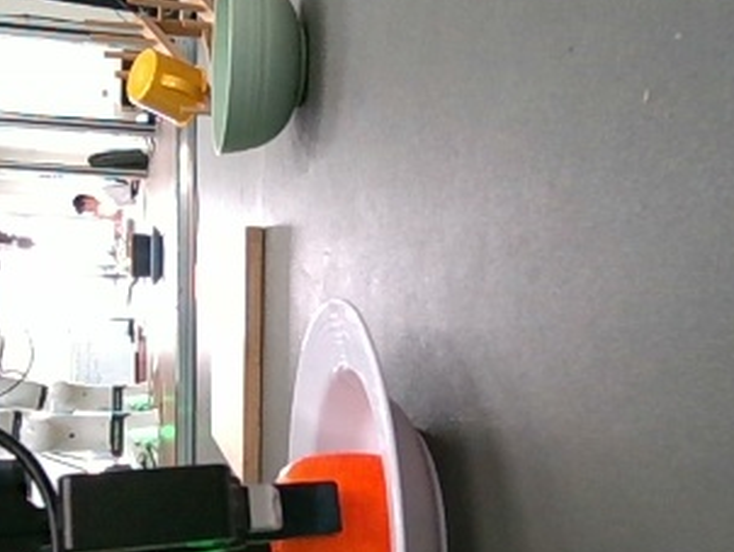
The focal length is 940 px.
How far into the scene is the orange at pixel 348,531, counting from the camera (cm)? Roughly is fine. 37 centimeters
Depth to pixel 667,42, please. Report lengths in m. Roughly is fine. 0.23 meters
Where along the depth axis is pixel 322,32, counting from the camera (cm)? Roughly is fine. 64 centimeters
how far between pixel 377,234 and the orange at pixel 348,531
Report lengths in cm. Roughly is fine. 17 centimeters
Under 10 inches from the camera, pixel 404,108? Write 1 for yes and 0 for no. 0
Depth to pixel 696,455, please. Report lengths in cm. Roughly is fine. 21 centimeters
